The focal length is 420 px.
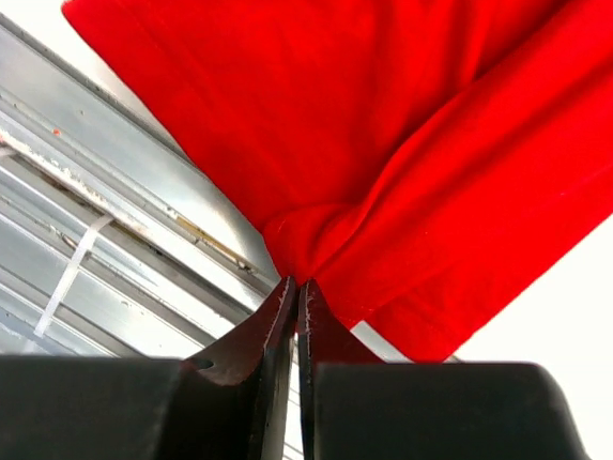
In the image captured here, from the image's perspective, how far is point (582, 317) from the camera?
0.172 m

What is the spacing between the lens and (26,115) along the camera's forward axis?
0.537 feet

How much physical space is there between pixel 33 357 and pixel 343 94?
0.436 ft

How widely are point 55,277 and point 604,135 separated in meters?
0.218

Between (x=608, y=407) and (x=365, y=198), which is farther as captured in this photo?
(x=608, y=407)

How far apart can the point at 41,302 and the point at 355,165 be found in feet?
0.486

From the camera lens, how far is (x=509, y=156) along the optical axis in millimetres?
140

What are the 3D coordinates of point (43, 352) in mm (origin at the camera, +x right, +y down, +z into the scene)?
(-120, 56, 190)

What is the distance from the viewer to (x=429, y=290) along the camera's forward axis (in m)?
0.158

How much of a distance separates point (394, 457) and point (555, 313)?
6.89 inches

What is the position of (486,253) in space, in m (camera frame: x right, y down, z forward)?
(0.067, 0.009, 0.154)

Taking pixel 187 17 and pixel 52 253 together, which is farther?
pixel 52 253

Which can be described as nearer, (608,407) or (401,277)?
(401,277)

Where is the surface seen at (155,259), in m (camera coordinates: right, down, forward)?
(-0.065, 0.013, 0.181)

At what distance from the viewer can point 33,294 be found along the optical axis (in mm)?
183

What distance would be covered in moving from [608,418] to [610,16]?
17.0cm

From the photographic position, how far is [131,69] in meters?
0.145

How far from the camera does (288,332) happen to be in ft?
0.310

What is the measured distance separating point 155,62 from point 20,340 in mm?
140

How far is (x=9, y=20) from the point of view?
15.2cm

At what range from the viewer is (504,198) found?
0.143 metres
